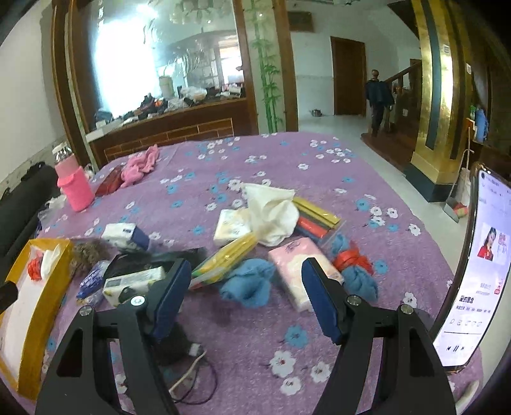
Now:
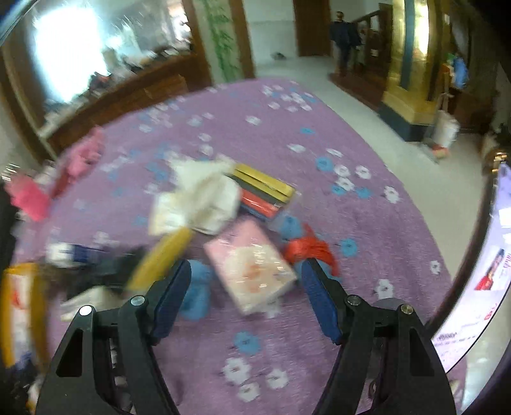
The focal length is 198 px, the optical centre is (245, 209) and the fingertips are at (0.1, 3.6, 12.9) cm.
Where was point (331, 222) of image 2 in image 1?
[366, 248]
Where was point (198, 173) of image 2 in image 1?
[268, 194]
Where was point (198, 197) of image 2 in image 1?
[266, 213]
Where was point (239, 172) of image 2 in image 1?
[295, 202]
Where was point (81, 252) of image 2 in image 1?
[142, 236]
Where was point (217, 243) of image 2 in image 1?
[279, 250]
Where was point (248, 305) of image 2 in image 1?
[302, 303]
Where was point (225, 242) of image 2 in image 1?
[285, 251]
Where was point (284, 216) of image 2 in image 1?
[334, 236]
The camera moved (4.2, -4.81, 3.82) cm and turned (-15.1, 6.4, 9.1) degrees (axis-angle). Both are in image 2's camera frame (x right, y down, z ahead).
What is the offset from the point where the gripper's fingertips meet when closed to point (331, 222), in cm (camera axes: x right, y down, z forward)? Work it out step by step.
In image 1: (366, 248)
Lens distortion: large, but it has little effect on this depth
With the camera's turn undone = (366, 248) rotated by (15.1, -6.4, -9.1) degrees = (337, 178)
Parallax in y = 178 − 222 = -44 px
Pixels from centre = 178 − 209 = -31 px
Depth = (focal length × move down − pixels from centre × move ahead) / parallax = (198 × (-4.81) − (-31) × 3.82) / (-44) = (-952.38 − (-118.42)) / (-44) = -833.96 / (-44) = 19.0 cm
Right of the camera ≈ 8.8 cm
Down from the camera ≈ 1.4 cm
Offset = (right, down, depth) − fingertips = (8.8, 1.4, 19.0) − (0.1, 3.6, 12.9) = (8.7, -2.2, 6.1) cm
Between the fingers? no
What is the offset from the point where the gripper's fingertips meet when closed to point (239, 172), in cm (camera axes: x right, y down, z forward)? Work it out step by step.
In image 1: (295, 202)
Lens distortion: small
With the camera's turn undone = (295, 202) rotated by (15.1, -6.4, -9.1) degrees = (268, 142)
Parallax in y = 142 − 172 = -30 px
Pixels from centre = 142 − 209 = -67 px
Depth = (focal length × move down − pixels from centre × move ahead) / parallax = (198 × (-4.81) − (-67) × 3.82) / (-30) = (-952.38 − (-255.94)) / (-30) = -696.44 / (-30) = 23.2 cm
Right of the camera = (x − centre x) × depth / focal length = (239 − 245) × 23.2 / 198 = -0.7 cm
Down from the camera = (y − centre y) × depth / focal length = (172 − 209) × 23.2 / 198 = -4.3 cm
Offset = (right, down, depth) − fingertips = (-0.7, -4.3, 23.2) − (0.1, 3.6, 12.9) = (-0.8, -7.9, 10.3) cm
Between the fingers? no
